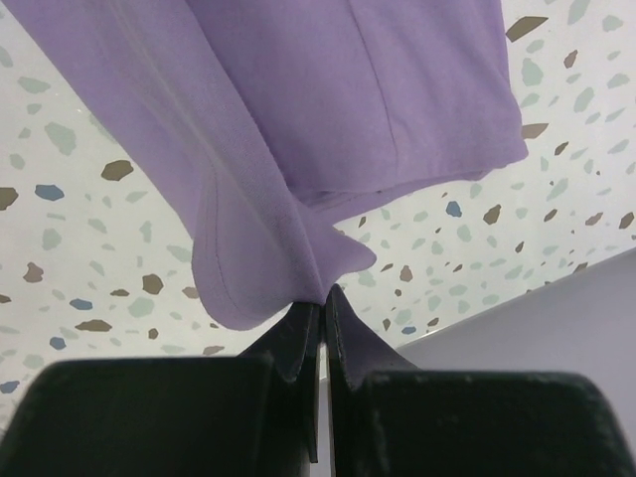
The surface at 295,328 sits 3.9 inches from the camera.
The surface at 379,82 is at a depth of 9.6 inches.
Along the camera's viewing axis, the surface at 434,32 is 9.2 inches out.
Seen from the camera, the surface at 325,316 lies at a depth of 4.3 inches.
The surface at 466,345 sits 17.1 inches from the camera.
